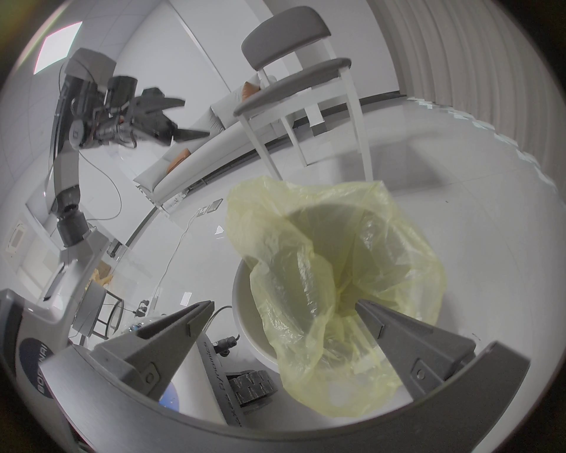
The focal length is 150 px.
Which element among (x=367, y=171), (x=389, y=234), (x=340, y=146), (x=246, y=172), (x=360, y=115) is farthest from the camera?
(x=246, y=172)

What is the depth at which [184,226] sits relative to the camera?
1.21 metres

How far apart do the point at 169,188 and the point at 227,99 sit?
141.7 centimetres

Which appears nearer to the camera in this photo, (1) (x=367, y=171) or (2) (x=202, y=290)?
(1) (x=367, y=171)

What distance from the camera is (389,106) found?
109.1 centimetres

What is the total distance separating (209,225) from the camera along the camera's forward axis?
955 millimetres

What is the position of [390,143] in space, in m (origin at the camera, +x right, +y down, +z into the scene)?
(0.594, -0.457, 0.667)

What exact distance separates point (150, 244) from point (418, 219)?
228.9cm

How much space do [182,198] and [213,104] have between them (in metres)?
1.47

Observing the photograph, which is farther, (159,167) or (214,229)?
(159,167)

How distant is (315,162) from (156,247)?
1645 millimetres

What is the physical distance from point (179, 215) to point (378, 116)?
2.25 m

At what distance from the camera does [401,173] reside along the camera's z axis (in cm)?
50.0

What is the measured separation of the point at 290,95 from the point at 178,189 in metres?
2.12

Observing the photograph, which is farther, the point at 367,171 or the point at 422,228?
the point at 367,171

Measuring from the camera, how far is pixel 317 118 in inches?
44.55

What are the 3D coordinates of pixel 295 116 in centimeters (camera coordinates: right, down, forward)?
(15.7, -134.2, 161.0)

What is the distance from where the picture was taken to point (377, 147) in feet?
2.27

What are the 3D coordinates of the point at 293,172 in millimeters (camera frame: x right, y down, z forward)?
(65, -340, 916)

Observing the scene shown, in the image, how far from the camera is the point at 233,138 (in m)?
1.27

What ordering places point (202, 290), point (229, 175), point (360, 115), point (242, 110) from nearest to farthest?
1. point (360, 115)
2. point (242, 110)
3. point (202, 290)
4. point (229, 175)

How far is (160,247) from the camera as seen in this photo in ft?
3.94

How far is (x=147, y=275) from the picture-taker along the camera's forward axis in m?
0.95
